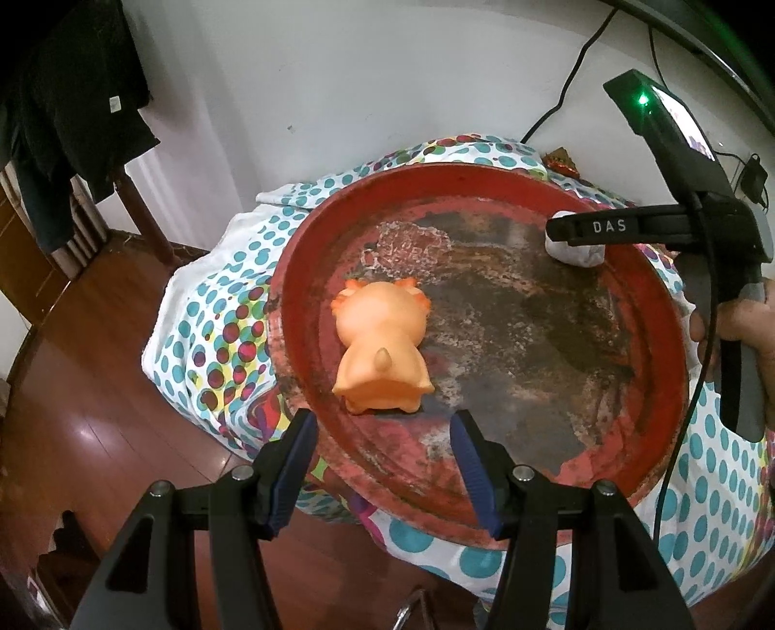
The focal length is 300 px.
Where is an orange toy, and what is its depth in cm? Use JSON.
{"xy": [380, 318], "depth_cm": 15.5}
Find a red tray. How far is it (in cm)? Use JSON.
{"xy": [566, 364], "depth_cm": 18.1}
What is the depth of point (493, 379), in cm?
17.8
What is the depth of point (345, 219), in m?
0.242
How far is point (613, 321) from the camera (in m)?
0.198
